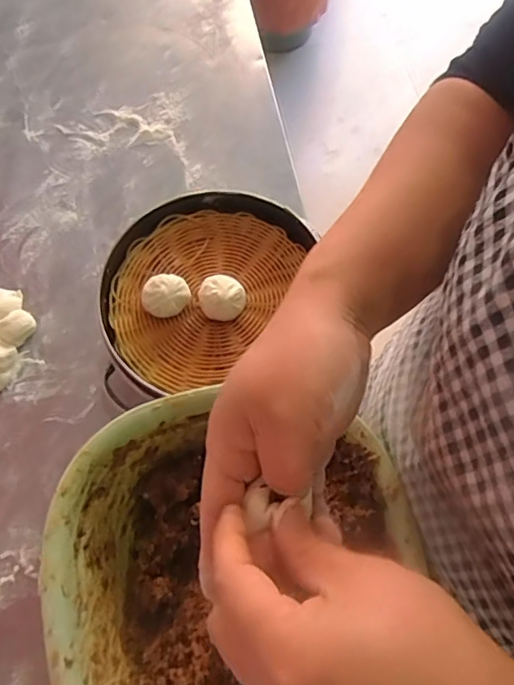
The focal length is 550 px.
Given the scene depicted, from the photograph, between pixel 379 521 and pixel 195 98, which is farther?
pixel 195 98

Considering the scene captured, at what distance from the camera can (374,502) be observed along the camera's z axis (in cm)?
37.7

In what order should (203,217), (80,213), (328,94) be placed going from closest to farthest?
(203,217) < (80,213) < (328,94)

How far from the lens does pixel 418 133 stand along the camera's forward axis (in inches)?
12.19

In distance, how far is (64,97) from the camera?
1.968ft

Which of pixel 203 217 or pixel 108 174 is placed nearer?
pixel 203 217

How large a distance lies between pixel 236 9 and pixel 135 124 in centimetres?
20.4

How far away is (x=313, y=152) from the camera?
147.6cm

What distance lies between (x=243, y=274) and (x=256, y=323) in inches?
1.90

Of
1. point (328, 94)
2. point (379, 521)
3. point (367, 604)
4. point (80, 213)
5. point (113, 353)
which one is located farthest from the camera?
point (328, 94)

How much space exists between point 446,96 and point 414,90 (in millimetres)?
1594

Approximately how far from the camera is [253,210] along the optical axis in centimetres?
47.9

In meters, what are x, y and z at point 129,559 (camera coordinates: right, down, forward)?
(-0.099, 0.169, 0.435)

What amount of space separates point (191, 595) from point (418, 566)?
16.0 cm

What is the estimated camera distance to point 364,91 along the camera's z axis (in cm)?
160.4

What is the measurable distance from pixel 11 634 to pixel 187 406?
22.4cm

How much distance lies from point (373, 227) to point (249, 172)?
0.326m

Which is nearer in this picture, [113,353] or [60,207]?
[113,353]

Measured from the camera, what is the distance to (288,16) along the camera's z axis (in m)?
1.397

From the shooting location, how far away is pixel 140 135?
1.904 ft

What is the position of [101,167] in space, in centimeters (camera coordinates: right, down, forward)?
(-16.3, -18.5, 56.7)

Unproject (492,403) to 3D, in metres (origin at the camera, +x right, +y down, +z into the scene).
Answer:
(0.092, 0.023, 0.213)

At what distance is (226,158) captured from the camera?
57.4 cm
